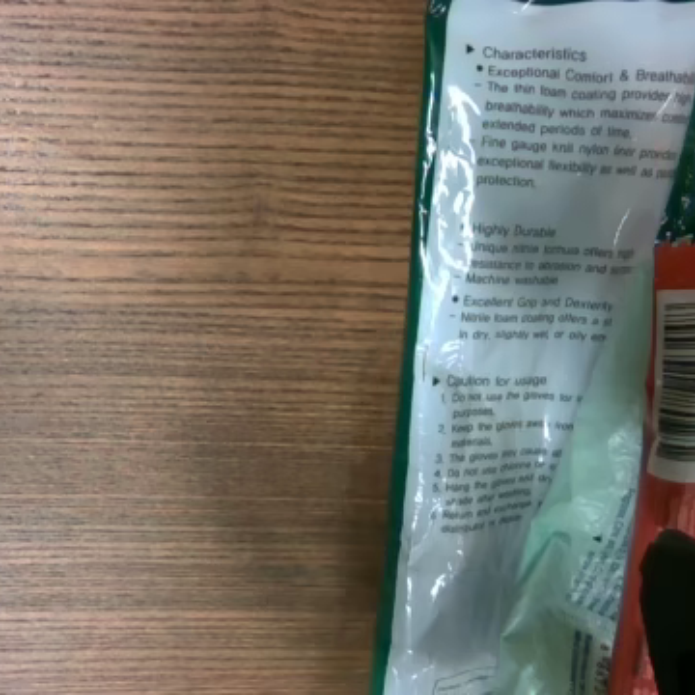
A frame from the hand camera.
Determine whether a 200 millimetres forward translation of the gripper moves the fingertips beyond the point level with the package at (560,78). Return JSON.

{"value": true}

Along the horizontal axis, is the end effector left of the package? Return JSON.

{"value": true}

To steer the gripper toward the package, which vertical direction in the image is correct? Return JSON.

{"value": "up"}

